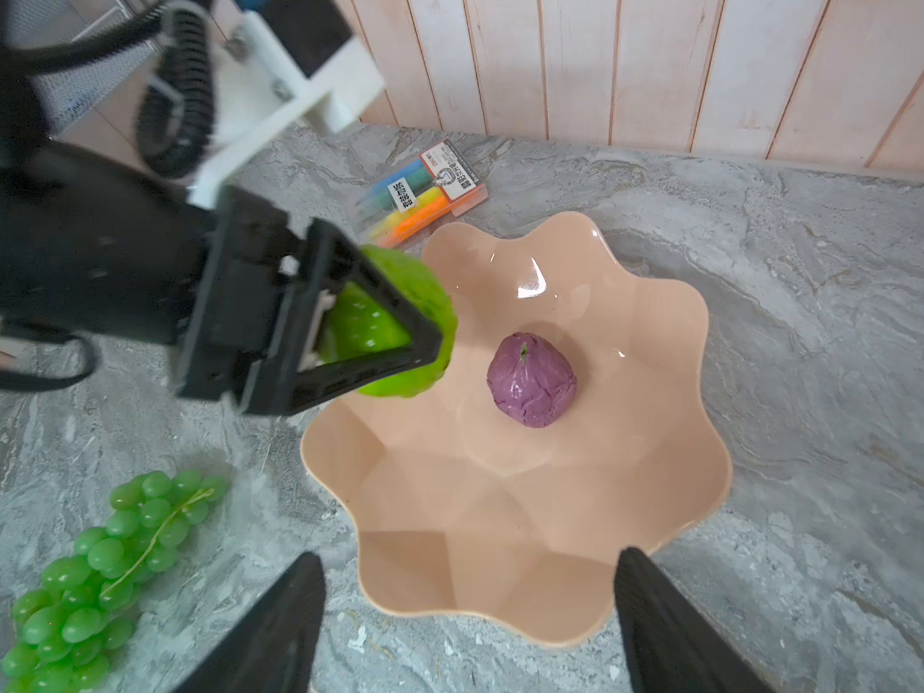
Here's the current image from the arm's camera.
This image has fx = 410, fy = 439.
> What vertical jog, in the gripper frame, puts the fingertips in line with the highlighter pack at 423,199?
(a) up 22 millimeters
(b) down 22 millimeters
(a) up 22 millimeters
> If you want to line up with the highlighter pack at 423,199, is it a left or a right move?
(a) right
(b) left
(b) left
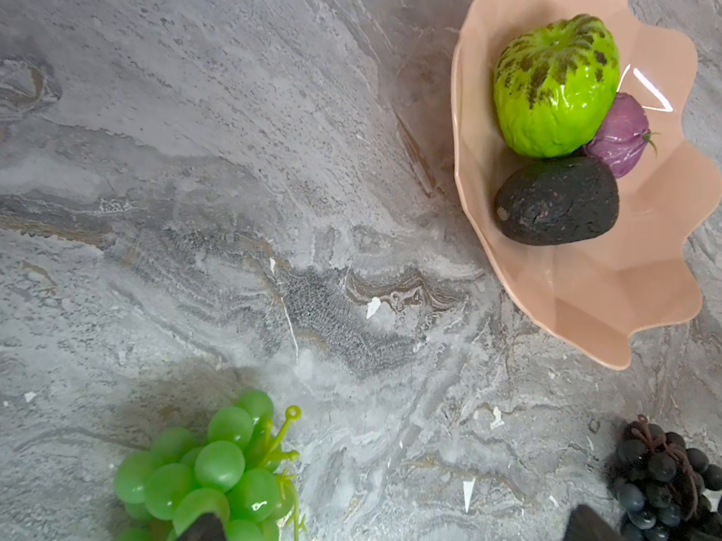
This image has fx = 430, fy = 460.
> What vertical jog, in the gripper frame, puts the fingertips in line with the lime ball at 556,86?
(a) up 75 millimeters
(b) down 75 millimeters
(a) up 75 millimeters
> If you want to line up with the lime ball at 556,86, is it a left or a right move?
(a) right
(b) left
(a) right
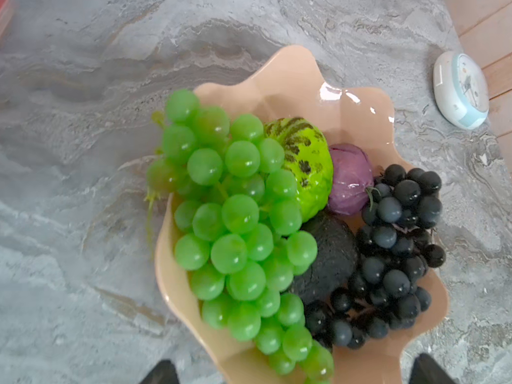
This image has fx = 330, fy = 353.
> What vertical jog, in the gripper frame, puts the fingertips in line with the bumpy lime-green ball at 304,158?
up 6 millimeters
> If you want to line up with the rough dark avocado at 328,259, is it a left or a right move?
(a) right
(b) left
(a) right
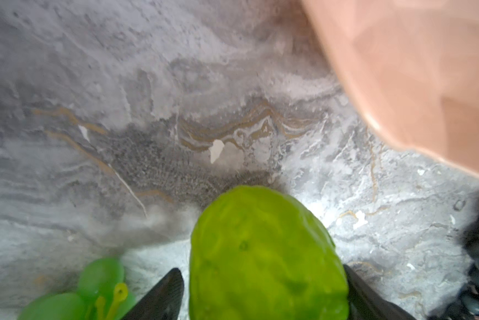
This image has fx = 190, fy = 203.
> What vertical jog, in the gripper frame, puts the fingertips in line with the bumpy lime-green ball at 266,258?
(a) up 29 millimeters
(b) down 29 millimeters
(a) up 29 millimeters
